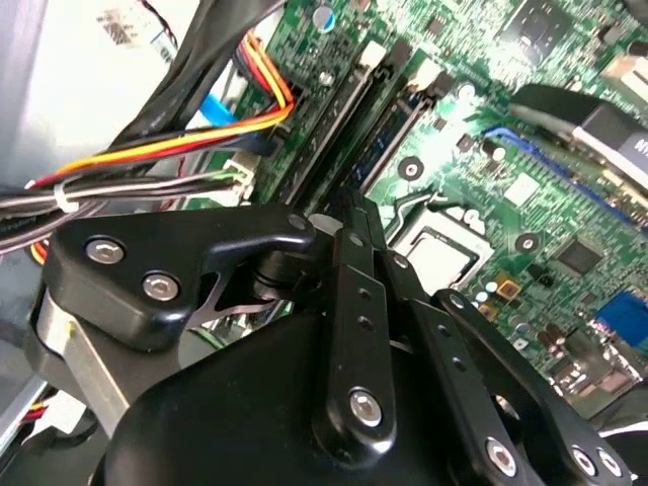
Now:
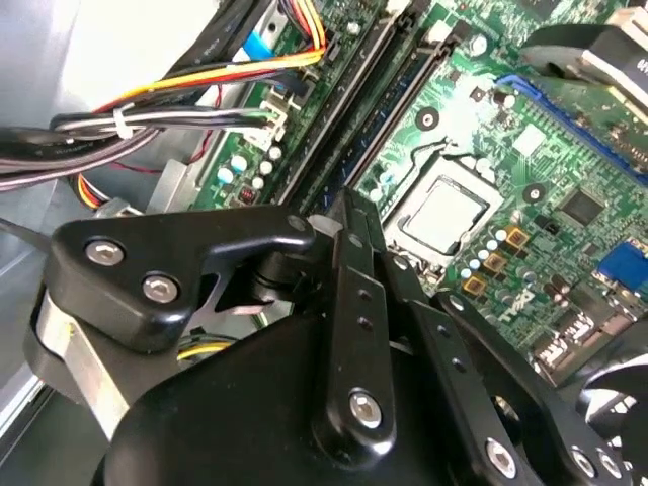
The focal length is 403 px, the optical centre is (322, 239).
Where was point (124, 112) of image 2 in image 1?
[65, 188]
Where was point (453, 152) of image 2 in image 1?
[438, 203]
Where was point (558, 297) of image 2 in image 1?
[553, 348]
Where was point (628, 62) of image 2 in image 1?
[624, 142]
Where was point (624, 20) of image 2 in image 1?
[624, 70]
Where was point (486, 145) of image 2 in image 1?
[475, 194]
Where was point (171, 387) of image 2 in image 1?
on the gripper
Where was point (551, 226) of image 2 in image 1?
[545, 278]
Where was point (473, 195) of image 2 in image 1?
[461, 247]
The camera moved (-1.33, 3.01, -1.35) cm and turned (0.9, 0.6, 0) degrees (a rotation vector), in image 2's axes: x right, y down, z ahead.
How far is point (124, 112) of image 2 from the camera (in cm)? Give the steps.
Match in image 1: (65, 188)
Lens distortion: small
With the camera's turn undone = (65, 188) rotated by (-0.9, -0.6, 0) degrees = (60, 194)
Disparity in y = 194 - 112 = 82 px
Pixels from centre = 194 - 239 = -45 px
Depth = (focal length * move down - pixels from centre * move ahead) / disparity = (403 * 3.01 - (-45) * (-1.35)) / 82 = (1213.03 - 60.75) / 82 = 1152.28 / 82 = 14.1 cm
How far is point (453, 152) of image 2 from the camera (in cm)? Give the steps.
Match in image 1: (438, 203)
Lens distortion: small
With the camera's turn undone = (438, 203) rotated by (-0.9, -0.6, 0) degrees = (433, 209)
Disparity in y = 209 - 152 = 57 px
Pixels from centre = 209 - 239 = -30 px
Depth = (focal length * move down - pixels from centre * move ahead) / disparity = (403 * 3.01 - (-30) * (-1.35)) / 57 = (1213.03 - 40.5) / 57 = 1172.53 / 57 = 20.6 cm
